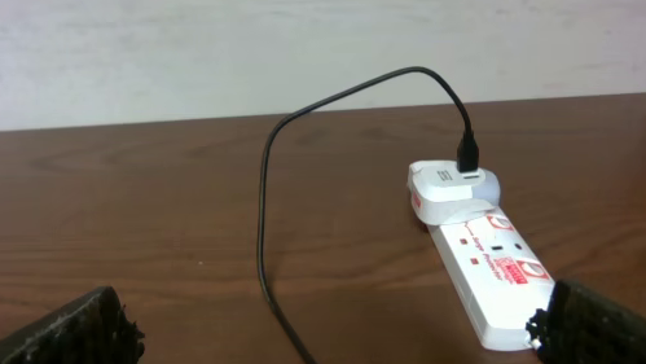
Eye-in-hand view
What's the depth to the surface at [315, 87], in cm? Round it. 61
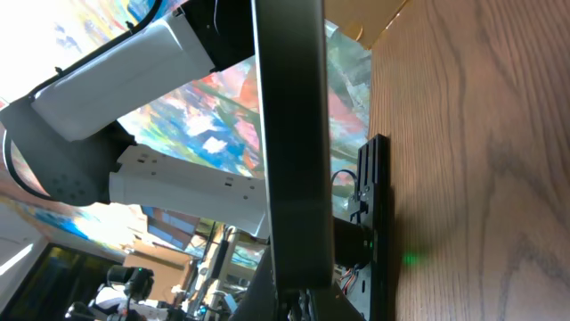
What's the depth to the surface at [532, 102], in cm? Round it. 28
